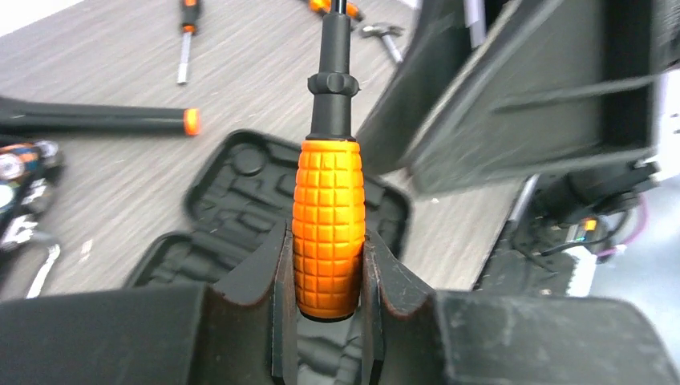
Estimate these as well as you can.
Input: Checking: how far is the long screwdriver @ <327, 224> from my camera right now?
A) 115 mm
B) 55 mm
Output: A
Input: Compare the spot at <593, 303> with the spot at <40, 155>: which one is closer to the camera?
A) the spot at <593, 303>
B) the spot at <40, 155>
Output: A
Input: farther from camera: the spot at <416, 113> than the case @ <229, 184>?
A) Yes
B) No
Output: B
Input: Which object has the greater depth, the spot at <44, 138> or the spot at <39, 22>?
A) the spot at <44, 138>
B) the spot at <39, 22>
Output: B
